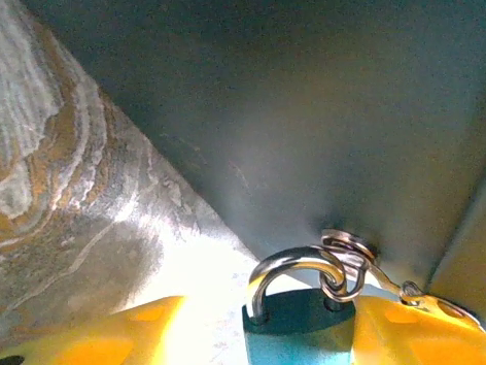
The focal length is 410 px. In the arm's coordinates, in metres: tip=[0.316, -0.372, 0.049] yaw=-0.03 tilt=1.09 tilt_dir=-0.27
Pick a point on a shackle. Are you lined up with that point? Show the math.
Shackle: at (281, 269)
Going straight down, the gripper lands at: (272, 317)
Gap right in the image ≈ 0.006 m
Gap up in the image ≈ 0.012 m
Image right, in the arm's axes = (cos(yaw), sin(yaw)) = (cos(-0.03), sin(-0.03)) = (1.000, -0.030)
Image up, in the arm's axes = (-sin(yaw), cos(yaw)) = (0.030, 1.000)
Move = gap right × image right + gap up × image up = 0.006 × (1.000, -0.030) + 0.012 × (0.030, 1.000) = (0.006, 0.012) m
New position = tip + move = (0.316, -0.372) + (0.006, 0.012) = (0.322, -0.360) m
Distance to move = √(0.006² + 0.012²) = 0.013 m
Lined up (within 0.02 m)? 0.013 < 0.02, so yes
